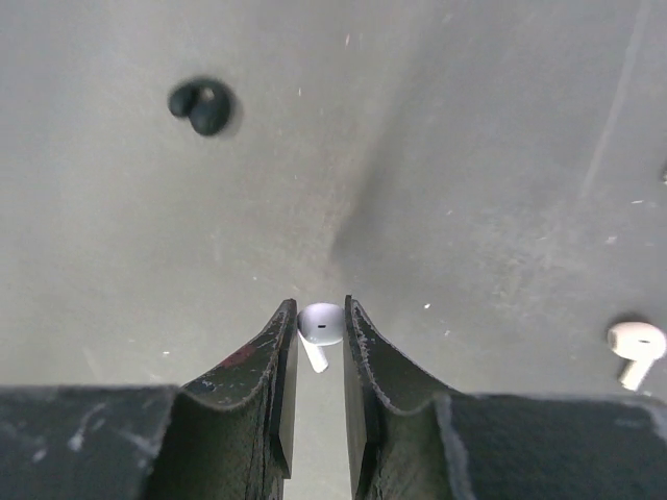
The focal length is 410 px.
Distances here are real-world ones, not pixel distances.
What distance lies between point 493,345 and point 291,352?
12.3 cm

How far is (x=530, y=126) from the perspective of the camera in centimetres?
15.8

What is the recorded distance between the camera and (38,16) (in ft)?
0.609

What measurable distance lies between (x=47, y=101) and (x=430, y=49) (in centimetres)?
18.1

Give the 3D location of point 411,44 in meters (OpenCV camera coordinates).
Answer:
(0.030, -0.082, 0.159)

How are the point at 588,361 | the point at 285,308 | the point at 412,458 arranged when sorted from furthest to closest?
the point at 588,361, the point at 285,308, the point at 412,458

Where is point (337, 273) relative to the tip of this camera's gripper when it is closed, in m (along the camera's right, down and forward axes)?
(0.005, -0.011, 0.041)

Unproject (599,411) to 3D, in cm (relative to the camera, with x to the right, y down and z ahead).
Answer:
(2.2, 1.3, 3.3)

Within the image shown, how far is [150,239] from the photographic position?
0.205m

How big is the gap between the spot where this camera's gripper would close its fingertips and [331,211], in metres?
0.051

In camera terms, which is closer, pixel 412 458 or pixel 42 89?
pixel 412 458

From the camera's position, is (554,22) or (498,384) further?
(498,384)

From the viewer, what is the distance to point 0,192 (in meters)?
0.216

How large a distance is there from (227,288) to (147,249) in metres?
0.046

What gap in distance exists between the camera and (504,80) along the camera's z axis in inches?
6.12

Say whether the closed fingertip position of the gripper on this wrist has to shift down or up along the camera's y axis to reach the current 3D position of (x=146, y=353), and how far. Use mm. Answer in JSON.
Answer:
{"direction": "down", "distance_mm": 35}

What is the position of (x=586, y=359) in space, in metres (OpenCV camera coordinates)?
(0.111, 0.047, 0.177)

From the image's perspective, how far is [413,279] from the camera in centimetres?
18.4

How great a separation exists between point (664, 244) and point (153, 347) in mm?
244

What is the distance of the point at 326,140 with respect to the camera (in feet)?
0.574

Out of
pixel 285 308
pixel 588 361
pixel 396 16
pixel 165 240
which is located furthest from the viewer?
pixel 165 240

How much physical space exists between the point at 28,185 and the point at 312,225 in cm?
15.3

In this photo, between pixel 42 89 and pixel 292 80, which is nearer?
pixel 292 80

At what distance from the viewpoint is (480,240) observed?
17.3 centimetres

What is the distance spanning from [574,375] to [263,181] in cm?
16.5

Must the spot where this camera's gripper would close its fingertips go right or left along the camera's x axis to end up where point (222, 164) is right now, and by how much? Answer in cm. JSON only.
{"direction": "left", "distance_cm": 4.7}

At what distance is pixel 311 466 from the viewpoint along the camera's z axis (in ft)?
0.731
